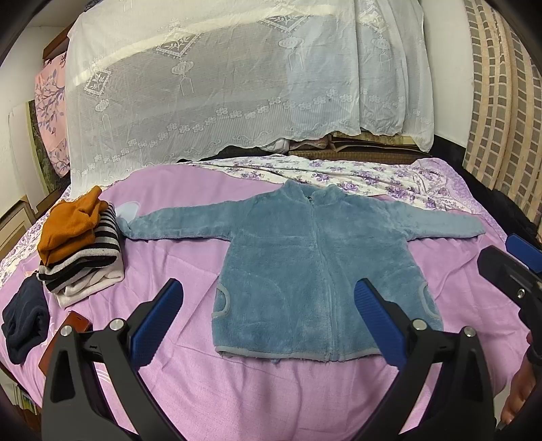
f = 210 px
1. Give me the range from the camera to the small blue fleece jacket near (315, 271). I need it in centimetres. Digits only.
31.9
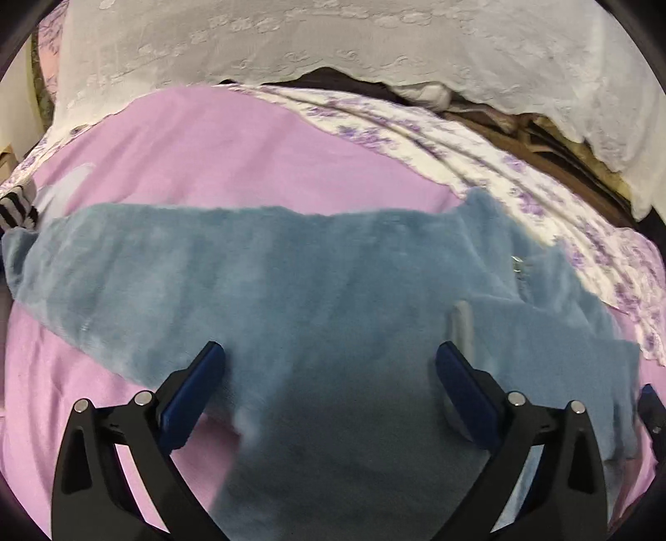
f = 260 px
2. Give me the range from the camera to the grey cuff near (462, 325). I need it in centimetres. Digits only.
13.3
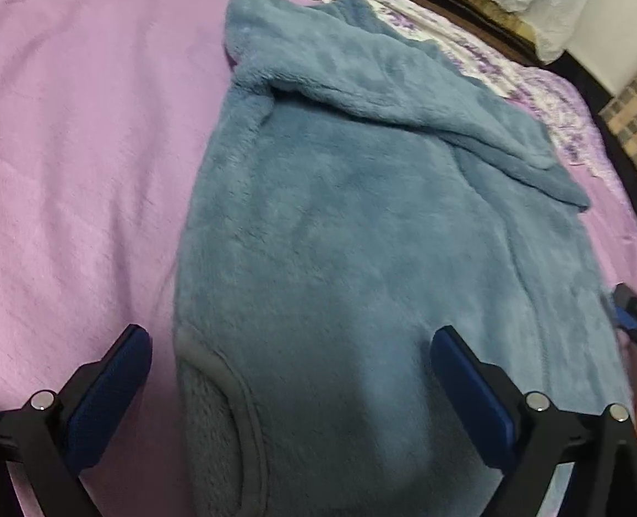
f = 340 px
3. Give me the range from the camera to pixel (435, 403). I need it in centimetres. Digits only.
11.3
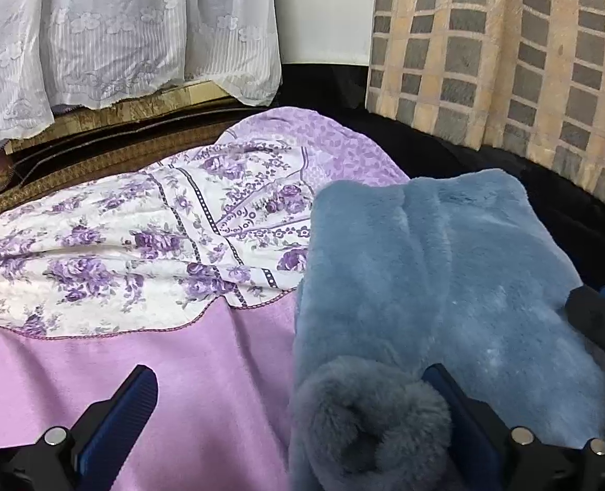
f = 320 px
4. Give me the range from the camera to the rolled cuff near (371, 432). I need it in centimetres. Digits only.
7.8
